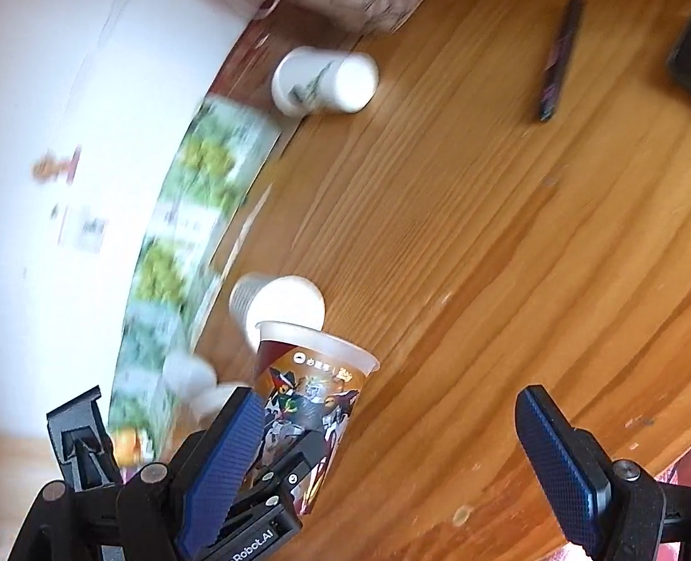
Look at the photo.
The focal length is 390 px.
Input: Is pixel (247, 209) at less than 40 inches from the camera? Answer yes or no.
Output: Yes
Input: Which has the larger distance to the camera, pixel (393, 224) or pixel (73, 122)?
Output: pixel (73, 122)
Input: Please compare pixel (271, 36) and pixel (218, 371) and say which is nearer to the camera.
Output: pixel (271, 36)
Input: How far off is pixel (220, 359) from whoever took this picture in inches? Leave out the unit.
Output: 19.4
Input: Say the depth of pixel (676, 387). In inches, please. Leave out the unit.
Output: 5.5
Input: how far between pixel (218, 371) and pixel (73, 122)
In inches, please. Leave out the unit.
Output: 14.8
